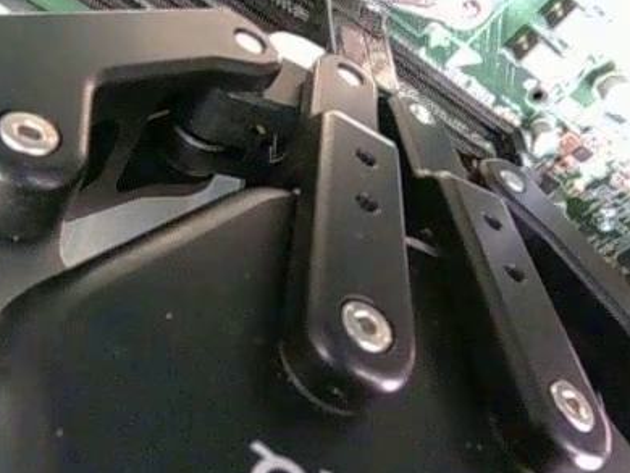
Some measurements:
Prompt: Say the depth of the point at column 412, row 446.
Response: Approx. 7.2 cm

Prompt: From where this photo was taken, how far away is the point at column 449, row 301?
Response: Approx. 9.9 cm

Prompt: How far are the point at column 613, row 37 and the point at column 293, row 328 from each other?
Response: Approx. 12.0 cm

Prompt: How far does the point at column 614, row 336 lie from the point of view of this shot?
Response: Approx. 11.0 cm

